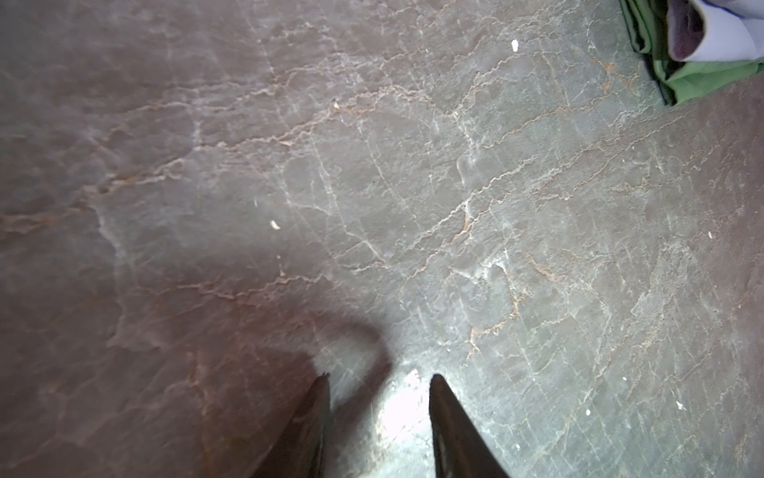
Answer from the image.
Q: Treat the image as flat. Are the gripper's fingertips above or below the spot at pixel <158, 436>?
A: In the image, the gripper's fingertips are above the spot at pixel <158, 436>.
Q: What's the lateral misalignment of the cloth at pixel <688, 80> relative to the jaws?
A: Estimate: 10 inches right.
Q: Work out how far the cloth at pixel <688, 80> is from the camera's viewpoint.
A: 9 inches or so.
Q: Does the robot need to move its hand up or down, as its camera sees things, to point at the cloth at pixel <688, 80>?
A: Up.
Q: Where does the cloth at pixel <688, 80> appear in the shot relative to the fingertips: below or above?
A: The cloth at pixel <688, 80> appears above the fingertips in the shot.
